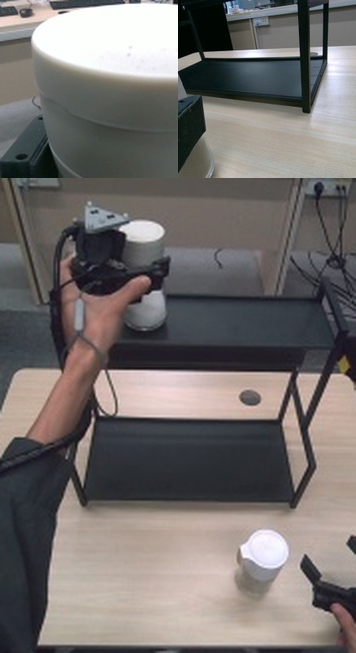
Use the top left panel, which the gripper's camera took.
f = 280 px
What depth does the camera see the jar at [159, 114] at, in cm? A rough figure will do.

5 cm.

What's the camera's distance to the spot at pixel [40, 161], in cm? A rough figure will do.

8 cm.

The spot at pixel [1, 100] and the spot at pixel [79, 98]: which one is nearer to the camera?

The spot at pixel [79, 98].

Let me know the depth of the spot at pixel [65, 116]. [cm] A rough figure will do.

6 cm.

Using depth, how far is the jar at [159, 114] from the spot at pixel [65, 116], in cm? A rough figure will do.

2 cm.

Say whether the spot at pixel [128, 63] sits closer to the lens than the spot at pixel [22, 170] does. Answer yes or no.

Yes.

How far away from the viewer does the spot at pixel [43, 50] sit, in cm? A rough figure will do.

6 cm.

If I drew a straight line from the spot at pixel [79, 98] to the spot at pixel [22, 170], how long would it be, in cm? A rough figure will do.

3 cm.

